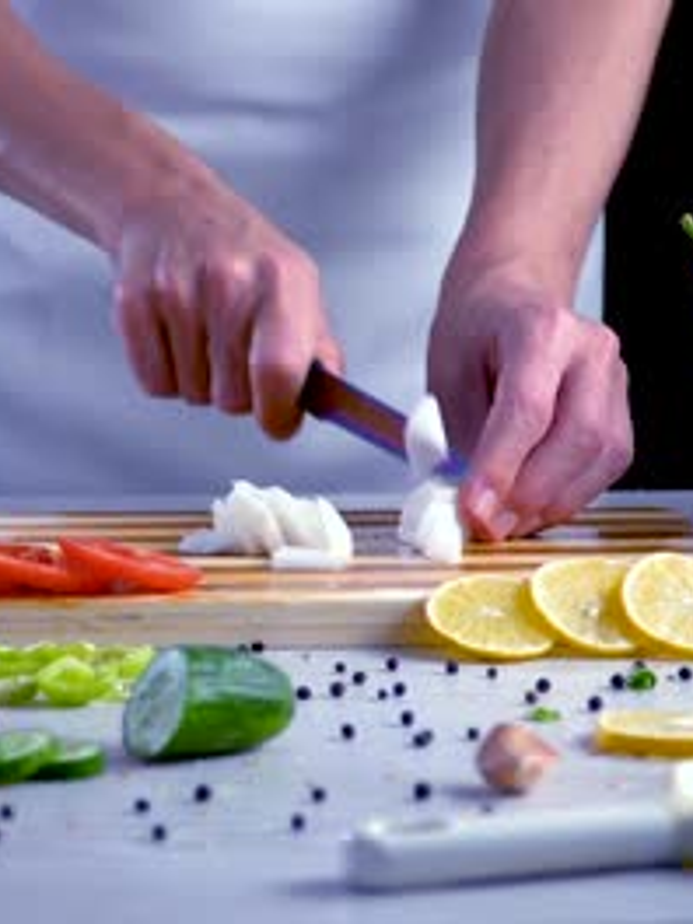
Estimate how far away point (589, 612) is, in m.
2.211
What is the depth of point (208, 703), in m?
1.873
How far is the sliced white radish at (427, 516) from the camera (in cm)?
246.5
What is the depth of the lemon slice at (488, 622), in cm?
221.7
